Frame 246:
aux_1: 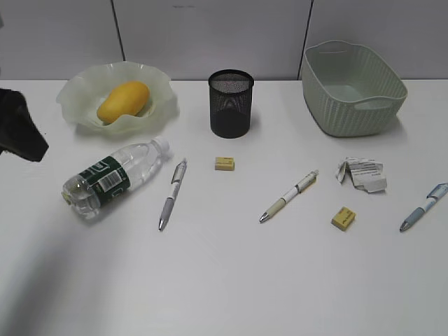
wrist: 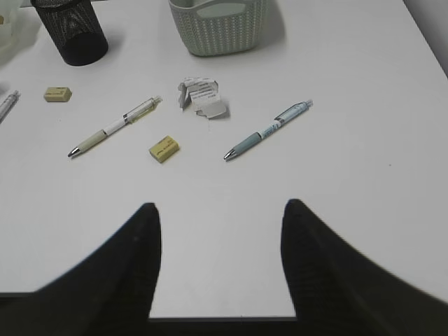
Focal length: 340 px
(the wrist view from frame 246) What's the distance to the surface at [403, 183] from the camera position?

Estimated at 37.0 cm.

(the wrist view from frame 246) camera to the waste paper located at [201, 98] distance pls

Around 45.1 cm.

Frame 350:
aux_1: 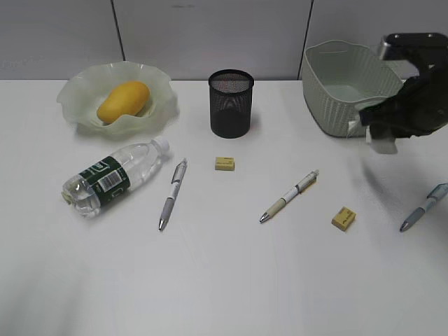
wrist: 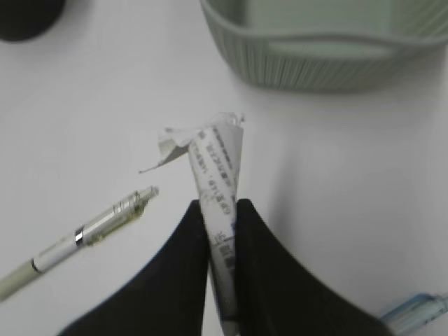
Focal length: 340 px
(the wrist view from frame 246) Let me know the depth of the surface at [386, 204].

Roughly 35.7 cm from the viewpoint.

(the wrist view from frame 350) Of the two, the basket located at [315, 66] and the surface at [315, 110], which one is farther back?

The surface at [315, 110] is further.

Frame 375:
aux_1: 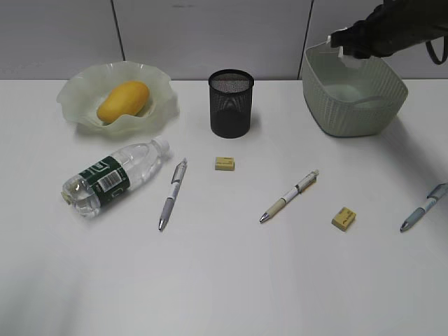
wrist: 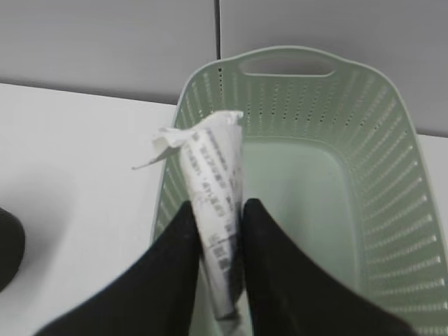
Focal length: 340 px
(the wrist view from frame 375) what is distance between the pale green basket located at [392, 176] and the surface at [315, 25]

Roughly 11.7 cm.

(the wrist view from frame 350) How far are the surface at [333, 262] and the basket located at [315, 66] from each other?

Straight line: 12.9 cm.

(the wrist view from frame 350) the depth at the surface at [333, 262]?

The camera is 23.1 cm from the surface at [333, 262].

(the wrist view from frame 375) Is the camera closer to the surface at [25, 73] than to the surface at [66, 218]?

no

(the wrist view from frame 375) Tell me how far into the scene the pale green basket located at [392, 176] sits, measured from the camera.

Around 24.1 cm.

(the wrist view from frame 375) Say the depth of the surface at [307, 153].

Roughly 31.0 cm from the viewpoint.

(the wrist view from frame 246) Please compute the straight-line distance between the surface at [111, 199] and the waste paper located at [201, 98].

Estimated: 17.0 cm.

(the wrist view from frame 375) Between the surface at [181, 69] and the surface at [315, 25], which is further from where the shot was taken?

The surface at [181, 69], I'd say.

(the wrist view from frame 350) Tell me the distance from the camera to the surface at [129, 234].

Estimated at 24.1 cm.

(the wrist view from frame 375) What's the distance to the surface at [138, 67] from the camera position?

I'd estimate 29.3 cm.

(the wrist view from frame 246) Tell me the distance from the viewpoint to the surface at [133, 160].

42.6 cm or so.

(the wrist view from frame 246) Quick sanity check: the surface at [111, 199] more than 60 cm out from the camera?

no

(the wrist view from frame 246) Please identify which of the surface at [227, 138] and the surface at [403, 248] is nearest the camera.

Should be the surface at [403, 248].

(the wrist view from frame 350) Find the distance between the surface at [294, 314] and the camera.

The camera is 6.0 cm from the surface at [294, 314].

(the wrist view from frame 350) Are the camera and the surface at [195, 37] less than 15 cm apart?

no

